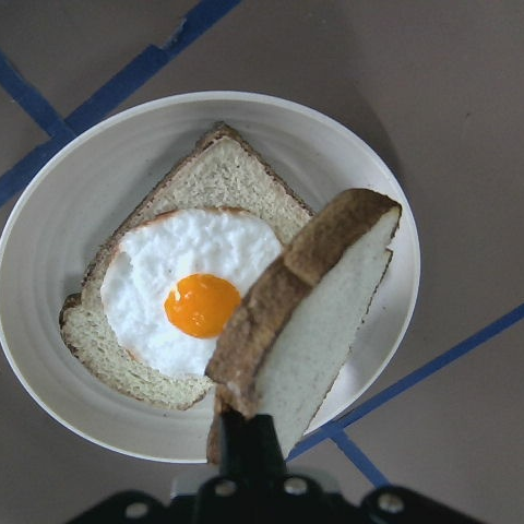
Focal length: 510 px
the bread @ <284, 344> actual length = 8.5 cm
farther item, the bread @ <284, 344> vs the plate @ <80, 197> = the plate
